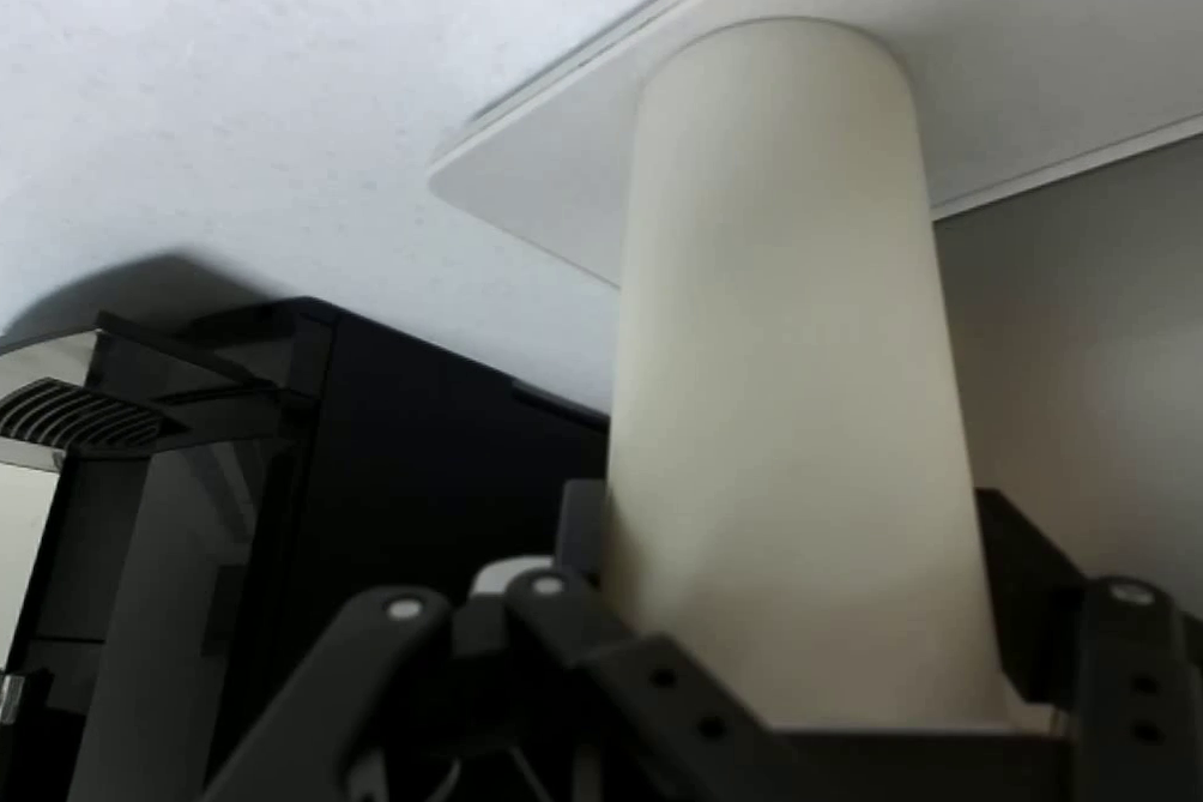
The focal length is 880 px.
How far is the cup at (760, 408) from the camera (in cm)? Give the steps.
True span ≈ 6.3 cm
Edges: (610, 442), (952, 365)
Span in the image = √((952 - 610)² + (442 - 365)²) = 351 px
Depth = focal length · true span / span in the image = 880 · 6.3 / 351 = 15.8 cm
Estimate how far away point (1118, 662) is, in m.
0.099
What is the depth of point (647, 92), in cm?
19.2
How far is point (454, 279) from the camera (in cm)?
33.6
